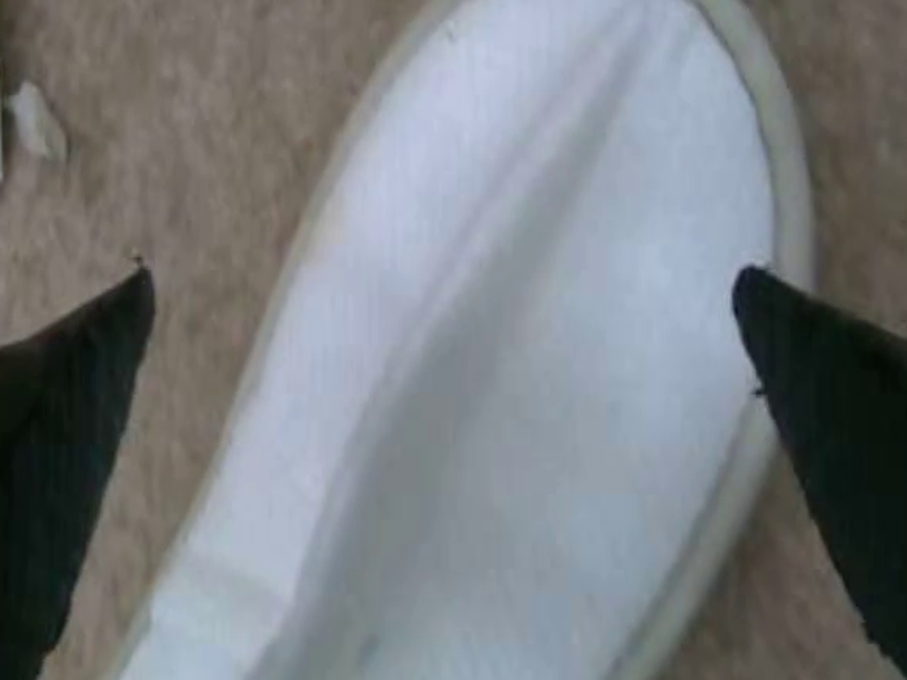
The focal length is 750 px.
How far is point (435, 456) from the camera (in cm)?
15.3
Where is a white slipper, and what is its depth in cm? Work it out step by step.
Location: (483, 481)
Endpoints: (250, 362), (708, 588)
Apparent span = √((708 − 250)² + (588 − 362)²) = 511 px
Real span ≈ 10.8 cm
Depth = focal length × real span / apparent span = 750 × 10.8 / 511 = 15.9 cm
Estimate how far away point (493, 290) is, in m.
0.15
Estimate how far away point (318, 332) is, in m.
0.17
